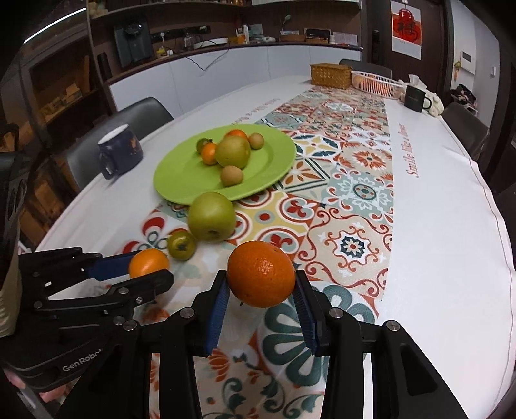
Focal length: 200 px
Looking at the dimpled orange at (261, 274), how wide is it?
A: 69 mm B: 37 mm C: 128 mm
Answer: B
Distance of the dimpled orange at (261, 274) from the lens?
A: 25 mm B: 48 mm C: 183 mm D: 94 mm
Answer: D
